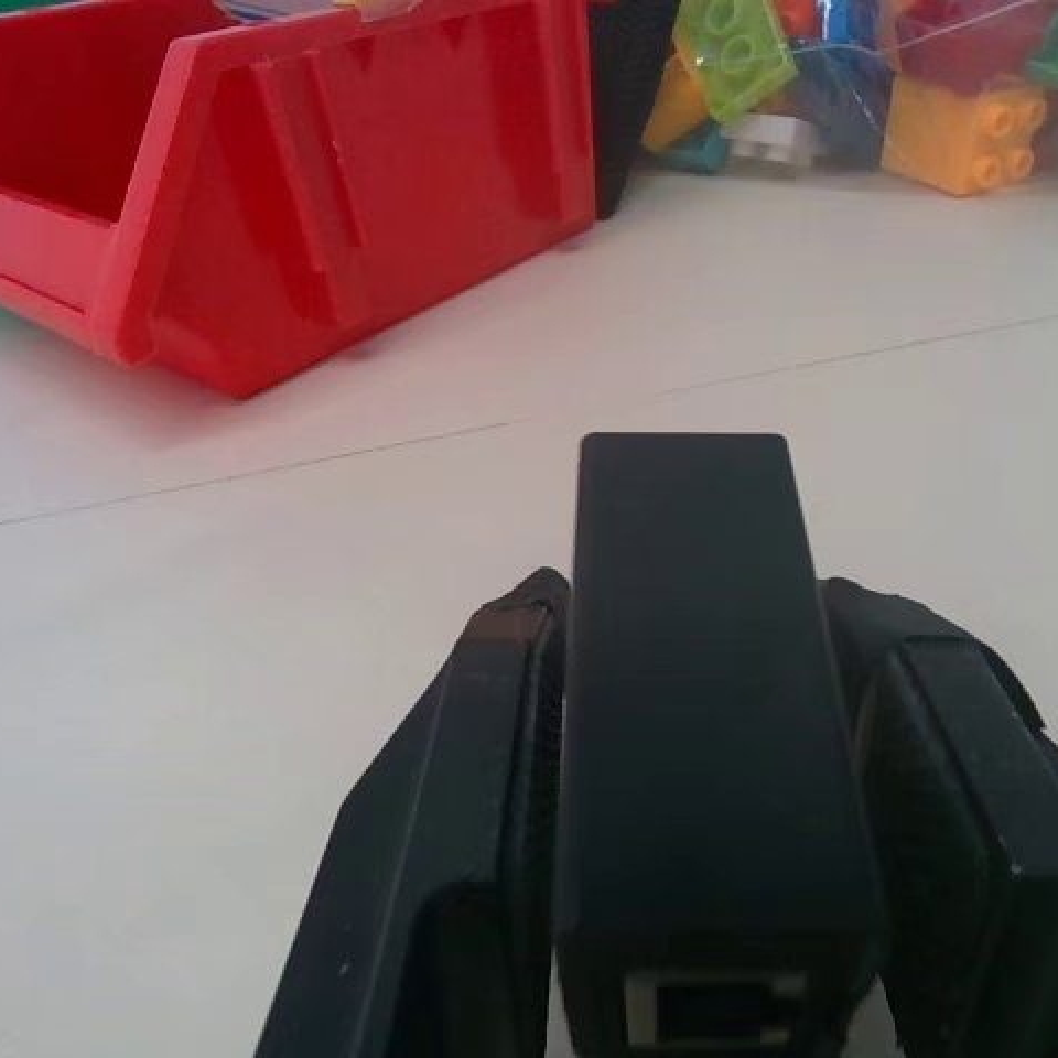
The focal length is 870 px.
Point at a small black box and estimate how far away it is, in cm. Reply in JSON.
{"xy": [699, 730], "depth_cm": 6.5}
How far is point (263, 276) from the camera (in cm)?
21.3
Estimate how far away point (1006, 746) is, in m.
0.065
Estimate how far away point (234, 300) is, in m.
0.210
